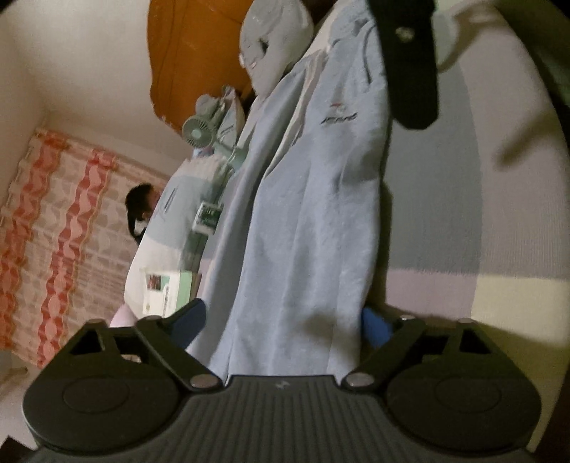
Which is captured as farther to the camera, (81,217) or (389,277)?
(81,217)

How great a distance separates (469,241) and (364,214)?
0.071 meters

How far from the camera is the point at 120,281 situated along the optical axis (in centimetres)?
212.9

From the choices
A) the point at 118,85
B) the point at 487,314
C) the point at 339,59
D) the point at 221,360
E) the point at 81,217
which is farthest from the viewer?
the point at 81,217

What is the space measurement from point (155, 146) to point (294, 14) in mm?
2284

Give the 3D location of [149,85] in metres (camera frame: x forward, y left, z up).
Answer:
(1.427, 0.912, 1.058)

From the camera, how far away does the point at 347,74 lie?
0.255 m

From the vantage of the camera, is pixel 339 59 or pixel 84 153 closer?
pixel 339 59

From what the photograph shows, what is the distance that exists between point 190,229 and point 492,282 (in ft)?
2.638

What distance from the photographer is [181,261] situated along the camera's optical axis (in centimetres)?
78.4

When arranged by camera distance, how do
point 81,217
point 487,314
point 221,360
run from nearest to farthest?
point 487,314 → point 221,360 → point 81,217

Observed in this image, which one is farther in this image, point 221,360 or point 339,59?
point 221,360

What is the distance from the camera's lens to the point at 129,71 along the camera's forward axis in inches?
50.28

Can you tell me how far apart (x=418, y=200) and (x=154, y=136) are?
254.2 centimetres

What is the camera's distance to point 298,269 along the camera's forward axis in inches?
7.36

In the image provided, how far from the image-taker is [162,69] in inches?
43.26

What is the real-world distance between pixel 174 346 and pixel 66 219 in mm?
2758

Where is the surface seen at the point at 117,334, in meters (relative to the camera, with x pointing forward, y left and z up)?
(0.080, 0.061, -0.035)

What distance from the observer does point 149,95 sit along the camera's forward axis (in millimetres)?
1543

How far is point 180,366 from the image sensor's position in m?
0.064

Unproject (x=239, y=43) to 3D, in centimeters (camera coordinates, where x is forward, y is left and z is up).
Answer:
(77.0, 15.8, 72.2)

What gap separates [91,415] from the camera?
3.7 cm

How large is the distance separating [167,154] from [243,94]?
1732mm
